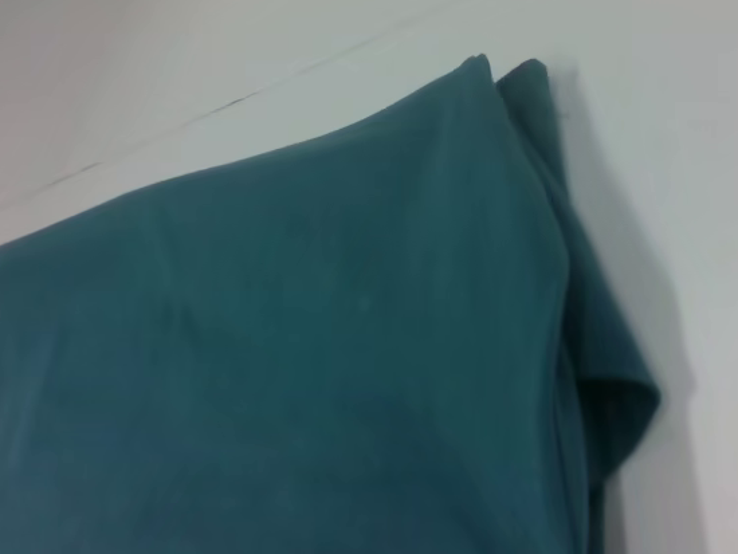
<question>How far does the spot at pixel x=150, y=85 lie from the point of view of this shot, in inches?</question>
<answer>It's roughly 21.0 in from the lens.</answer>
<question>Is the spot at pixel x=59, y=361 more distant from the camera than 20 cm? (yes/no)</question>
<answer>Yes</answer>
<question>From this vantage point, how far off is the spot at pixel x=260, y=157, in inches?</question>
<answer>It's roughly 15.9 in from the lens.</answer>
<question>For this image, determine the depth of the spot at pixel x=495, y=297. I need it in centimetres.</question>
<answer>It's roughly 27.1 cm from the lens.</answer>
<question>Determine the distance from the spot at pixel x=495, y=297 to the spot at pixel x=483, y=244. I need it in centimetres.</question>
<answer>Straight line: 2.4 cm.</answer>
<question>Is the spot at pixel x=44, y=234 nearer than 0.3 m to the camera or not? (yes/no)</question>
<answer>No</answer>
